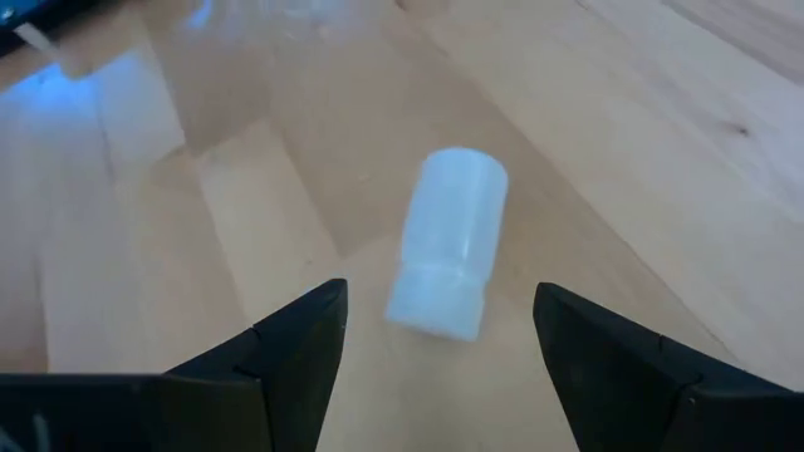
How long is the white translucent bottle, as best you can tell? 6.4 centimeters
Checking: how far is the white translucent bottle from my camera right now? 13.6 centimeters
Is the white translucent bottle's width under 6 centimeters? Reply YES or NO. YES
